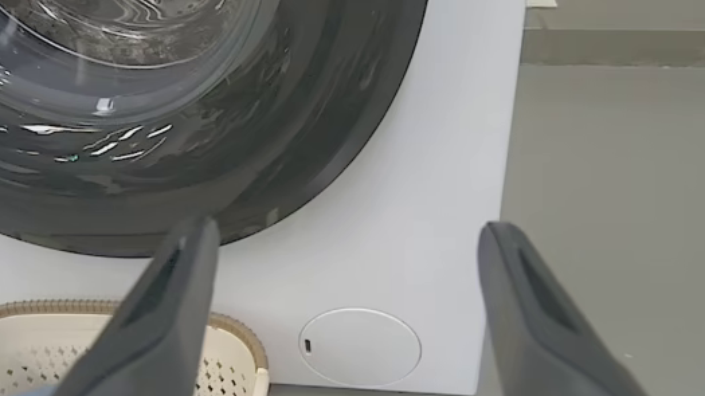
<question>What's the distance from my viewpoint to the spot at pixel <590, 189> in centimetres? No need to be exact. Spell it out.</question>
<answer>ninety centimetres</answer>
<question>Which sits closer to the camera, the spot at pixel <367, 51> or the spot at pixel <61, 155>, in this frame?</question>
<answer>the spot at pixel <367, 51></answer>
<question>Report the depth value at the spot at pixel <613, 185>. Report lengths in centimetres. No need to be exact. Spell it out.</question>
<answer>ninety centimetres</answer>
<question>How far is it from the spot at pixel <430, 184> over to the spot at pixel <61, 155> in centimetres? No need to be exact. Spell it out.</question>
<answer>twenty-six centimetres</answer>
<question>Find out if the spot at pixel <105, 156> is farther than 100 centimetres from the camera
(Y/N)</question>
<answer>N</answer>
<question>Is the spot at pixel <310, 19> less than 60 centimetres out from the lens? (Y/N)</question>
<answer>Y</answer>
<question>Tell me the distance between the camera and the spot at pixel <430, 184>. Report lengths in centimetres. No need to be exact. Spell it out.</question>
<answer>forty-seven centimetres</answer>
